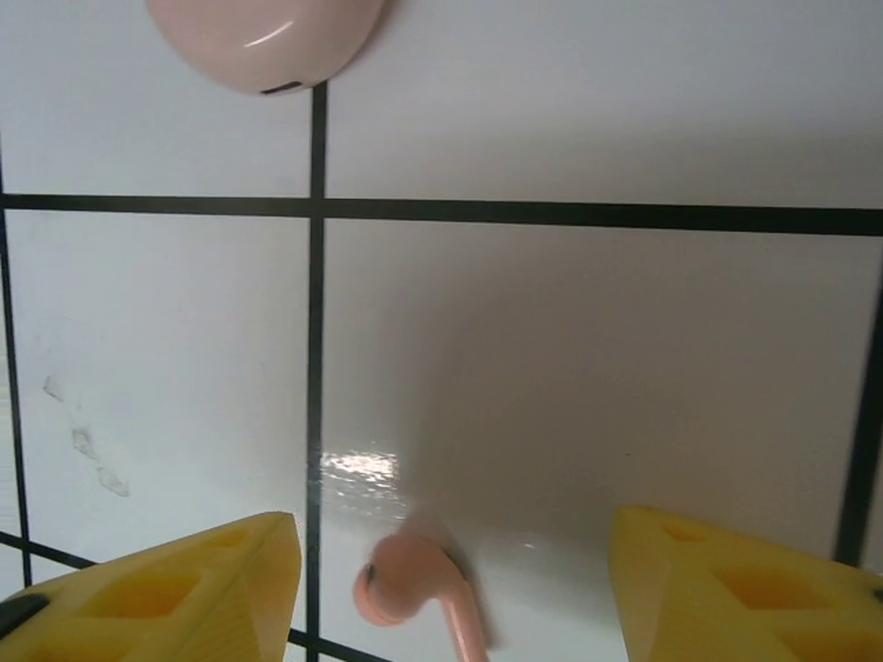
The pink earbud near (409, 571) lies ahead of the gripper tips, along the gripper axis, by 0.4 inches.
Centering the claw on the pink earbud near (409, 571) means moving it 0.3 inches to the left and 0.8 inches down.
